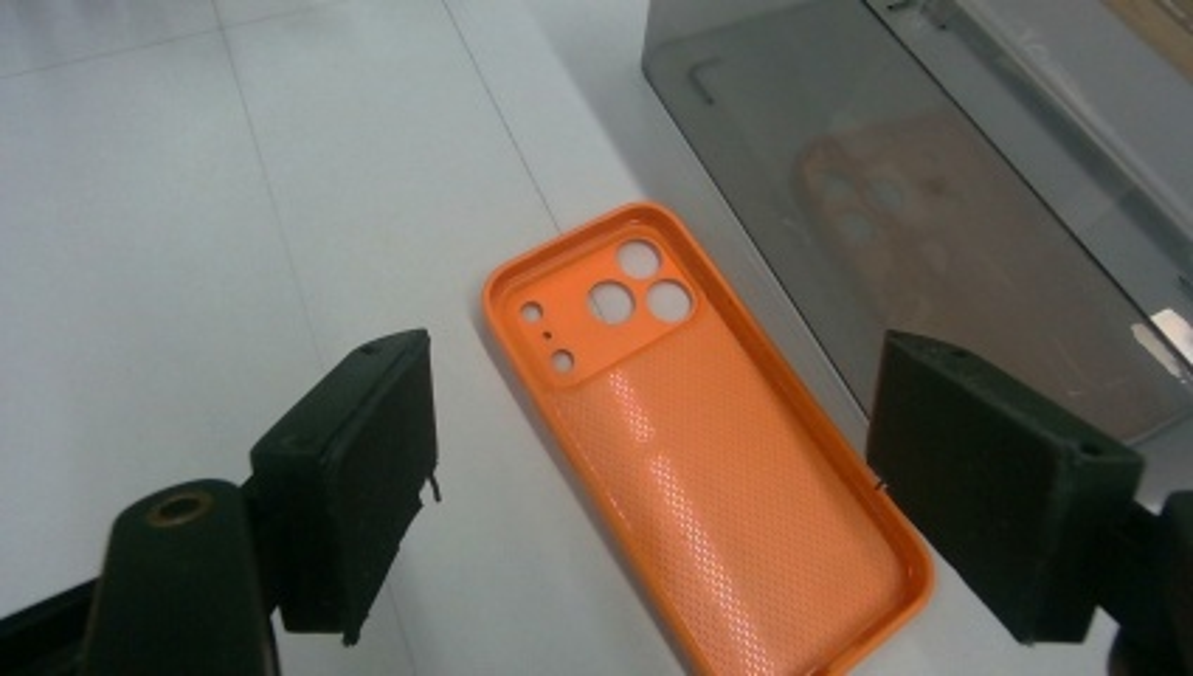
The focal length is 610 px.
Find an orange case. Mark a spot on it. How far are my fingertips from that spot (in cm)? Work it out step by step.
Where the fingertips would meet: at (643, 372), depth ≈ 11.2 cm
Orange case: at (777, 556), depth ≈ 18.3 cm
Ahead = object depth − fingertip depth = 18.3 − 11.2 = 7.1 cm
Right of the fingertips ≈ 4.6 cm
Down from the fingertips ≈ 5.9 cm
Straight-line distance = √(ahead² + right² + down²) = √(7.1² + 4.6² + 5.9²) = 10.3 cm
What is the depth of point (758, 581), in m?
0.180
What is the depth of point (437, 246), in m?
0.221
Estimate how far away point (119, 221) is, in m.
0.216
